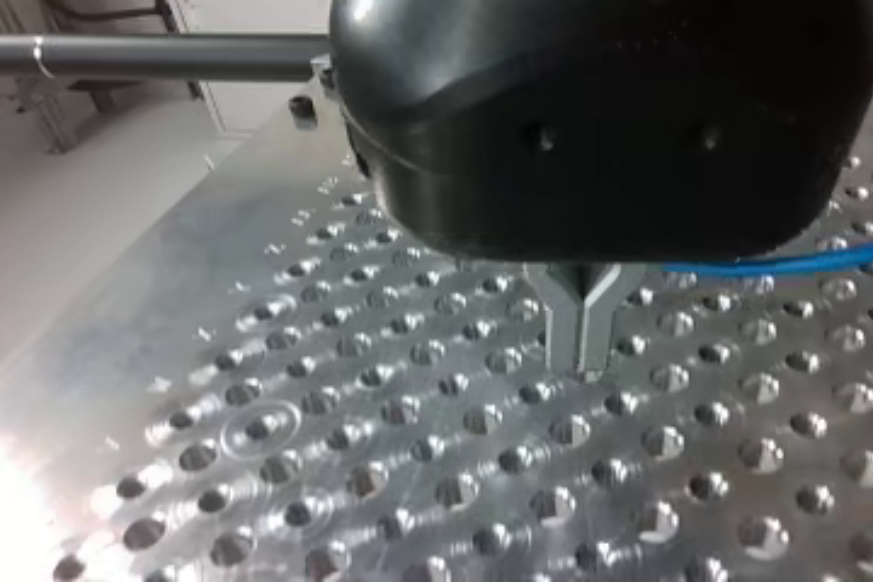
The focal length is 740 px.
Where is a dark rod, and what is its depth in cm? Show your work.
Pixel: (197, 56)
Endpoints: (164, 35), (164, 78)
Size in pixels = 78 − 35 = 43 px
Real size ≈ 2.7 cm
Distance = focal length × real size ÷ size in pixels = 740 × 2.7 ÷ 43 = 46.5 cm
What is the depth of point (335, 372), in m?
0.183
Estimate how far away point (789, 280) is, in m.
0.192
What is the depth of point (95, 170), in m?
1.806
